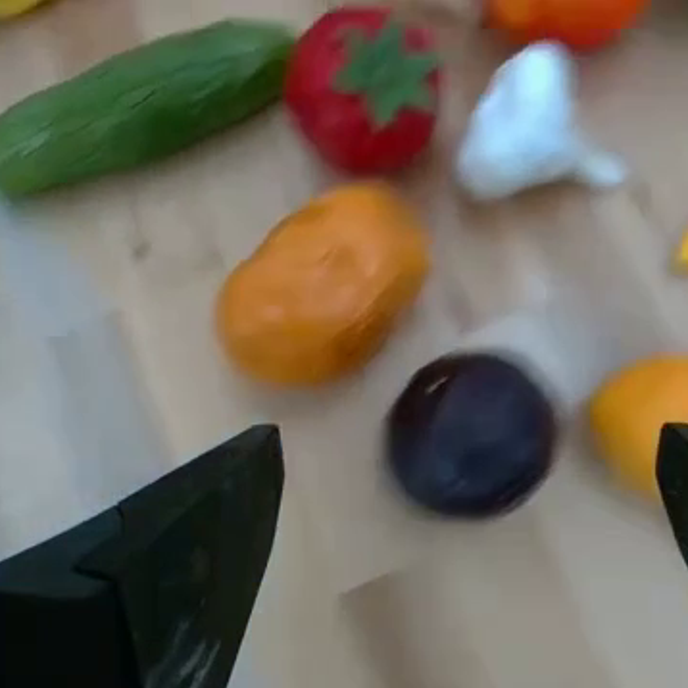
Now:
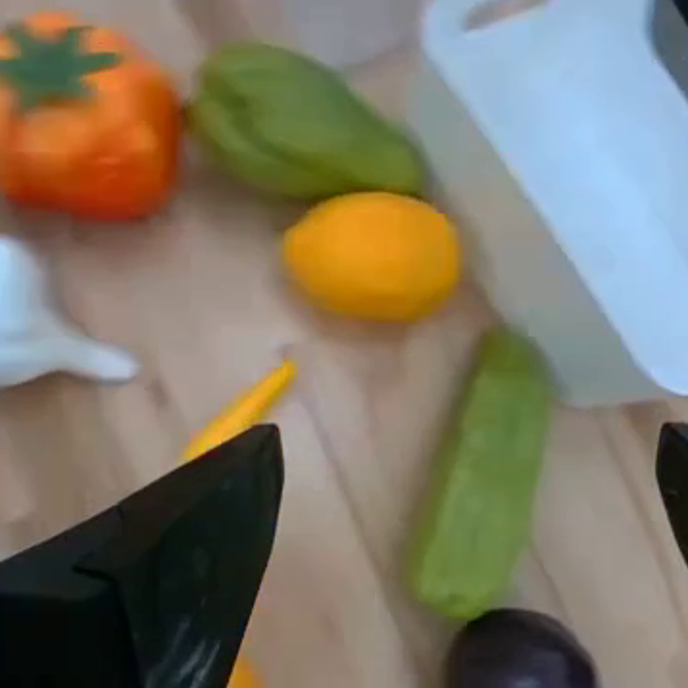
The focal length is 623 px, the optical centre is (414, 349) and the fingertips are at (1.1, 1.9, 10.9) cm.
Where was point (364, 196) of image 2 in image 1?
out of view
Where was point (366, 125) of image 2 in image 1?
out of view
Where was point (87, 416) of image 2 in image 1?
[582, 220]
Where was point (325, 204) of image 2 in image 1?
out of view
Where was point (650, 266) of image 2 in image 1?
out of view
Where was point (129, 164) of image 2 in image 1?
out of view
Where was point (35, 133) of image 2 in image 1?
out of view
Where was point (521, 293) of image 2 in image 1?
out of view
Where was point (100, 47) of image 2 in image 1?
out of view
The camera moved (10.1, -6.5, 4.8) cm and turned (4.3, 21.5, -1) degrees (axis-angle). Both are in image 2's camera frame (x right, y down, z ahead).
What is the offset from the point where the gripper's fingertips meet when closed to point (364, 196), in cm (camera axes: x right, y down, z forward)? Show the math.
Same point in image 1: out of view, so can't triangulate
Depth by eye ≈ 26.4 cm
Right of the camera = (x − centre x) × depth ÷ focal length = (364 − 414) × 26.4 ÷ 623 = -2.1 cm
Down from the camera = (y − centre y) × depth ÷ focal length = (196 − 349) × 26.4 ÷ 623 = -6.5 cm
From the fingertips = (right, down, depth) − fingertips = (-2.1, -6.5, 26.4) − (1.1, 1.9, 10.9) = (-3.2, -8.4, 15.5) cm
Would closing now pinch that exact spot? no
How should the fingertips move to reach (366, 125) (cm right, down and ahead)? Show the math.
Same point in image 1: out of view, so can't triangulate
Depth by eye ≈ 26.4 cm
Right of the camera = (x − centre x) × depth ÷ focal length = (366 − 414) × 26.4 ÷ 623 = -2.0 cm
Down from the camera = (y − centre y) × depth ÷ focal length = (125 − 349) × 26.4 ÷ 623 = -9.5 cm
From the fingertips = (right, down, depth) − fingertips = (-2.0, -9.5, 26.4) − (1.1, 1.9, 10.9) = (-3.1, -11.4, 15.5) cm
Would closing now pinch that exact spot? no
